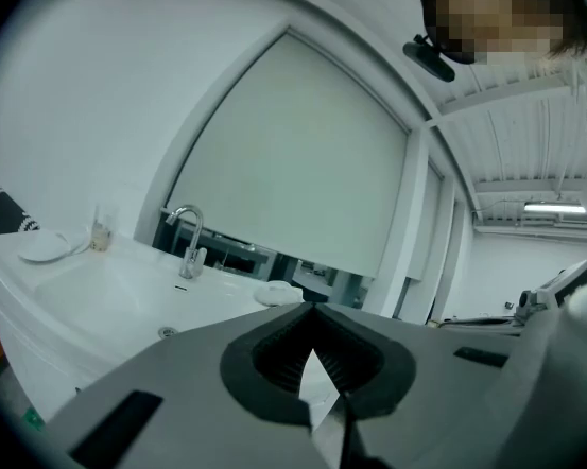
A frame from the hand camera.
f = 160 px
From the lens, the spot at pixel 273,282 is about 64 cm away.
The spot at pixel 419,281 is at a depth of 169 cm.
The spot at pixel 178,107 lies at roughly 50 cm from the camera.
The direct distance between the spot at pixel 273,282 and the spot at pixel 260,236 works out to 31 cm.
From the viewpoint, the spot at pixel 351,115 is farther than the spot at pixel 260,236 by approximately 14 cm.
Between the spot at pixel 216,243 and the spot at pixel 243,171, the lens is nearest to the spot at pixel 243,171.
